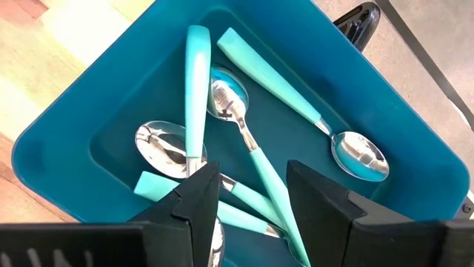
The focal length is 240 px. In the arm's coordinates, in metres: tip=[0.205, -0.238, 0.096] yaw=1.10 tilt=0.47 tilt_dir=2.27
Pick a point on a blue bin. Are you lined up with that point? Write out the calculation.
Blue bin: at (79, 163)
Spot straight below the gripper: (225, 162)
Gap right in the image ≈ -0.108 m
Gap up in the image ≈ 0.000 m
Image right, in the arm's axes = (cos(yaw), sin(yaw)) = (cos(1.10), sin(1.10)) = (0.454, 0.891)
Image up, in the arm's axes = (-sin(yaw), cos(yaw)) = (-0.891, 0.454)
Move = gap right × image right + gap up × image up = -0.108 × (0.454, 0.891) + 0.000 × (-0.891, 0.454) = (-0.049, -0.096) m
New position = tip + move = (0.205, -0.238) + (-0.049, -0.096) = (0.156, -0.334) m
Length of the move = √((-0.049)² + (-0.096)²) = 0.108 m
Lined up (within 0.02 m)? 0.108 ≥ 0.02, so no
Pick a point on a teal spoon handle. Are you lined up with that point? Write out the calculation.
Teal spoon handle: at (232, 44)
Spot straight below the gripper: (225, 162)
Gap right in the image ≈ 0.001 m
Gap up in the image ≈ 0.093 m
Image right, in the arm's axes = (cos(yaw), sin(yaw)) = (cos(1.10), sin(1.10)) = (0.454, 0.891)
Image up, in the arm's axes = (-sin(yaw), cos(yaw)) = (-0.891, 0.454)
Move = gap right × image right + gap up × image up = 0.001 × (0.454, 0.891) + 0.093 × (-0.891, 0.454) = (-0.082, 0.043) m
New position = tip + move = (0.205, -0.238) + (-0.082, 0.043) = (0.123, -0.195) m
Length of the move = √((-0.082)² + 0.043²) = 0.093 m
Lined up (within 0.02 m)? 0.093 ≥ 0.02, so no
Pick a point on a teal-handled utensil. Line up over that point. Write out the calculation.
Teal-handled utensil: at (359, 158)
Spot straight below the gripper: (225, 162)
Gap right in the image ≈ 0.120 m
Gap up in the image ≈ 0.004 m
Image right, in the arm's axes = (cos(yaw), sin(yaw)) = (cos(1.10), sin(1.10)) = (0.454, 0.891)
Image up, in the arm's axes = (-sin(yaw), cos(yaw)) = (-0.891, 0.454)
Move = gap right × image right + gap up × image up = 0.120 × (0.454, 0.891) + 0.004 × (-0.891, 0.454) = (0.051, 0.109) m
New position = tip + move = (0.205, -0.238) + (0.051, 0.109) = (0.256, -0.129) m
Length of the move = √(0.051² + 0.109²) = 0.120 m
Lined up before the move (within 0.02 m)? 0.120 ≥ 0.02, so no
